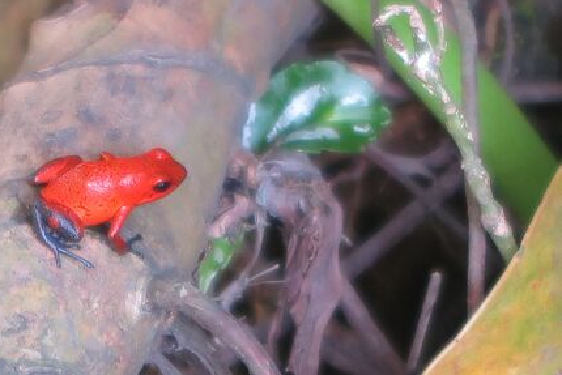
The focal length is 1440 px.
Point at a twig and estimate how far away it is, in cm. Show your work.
Position in the image: (452, 115)
Edge pixels: (403, 5), (510, 259)
Size in pixels = √((510 − 403)² + (259 − 5)²) = 276 px
True size ≈ 3.6 cm
Depth = focal length × true size ÷ size in pixels = 1440 × 3.6 ÷ 276 = 18.8 cm
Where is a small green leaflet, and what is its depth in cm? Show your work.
Position in the image: (315, 110)
Edge pixels: (248, 116), (383, 105)
Size in pixels = √((383 − 248)² + (116 − 105)²) = 135 px
True size ≈ 2.1 cm
Depth = focal length × true size ÷ size in pixels = 1440 × 2.1 ÷ 135 = 22.4 cm
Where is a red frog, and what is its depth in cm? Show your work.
Position in the image: (98, 196)
Edge pixels: (34, 222), (181, 163)
Size in pixels = √((181 − 34)² + (222 − 163)²) = 158 px
True size ≈ 2.1 cm
Depth = focal length × true size ÷ size in pixels = 1440 × 2.1 ÷ 158 = 19.1 cm
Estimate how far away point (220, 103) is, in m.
0.202
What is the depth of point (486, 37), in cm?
25.3
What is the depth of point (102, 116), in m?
0.192
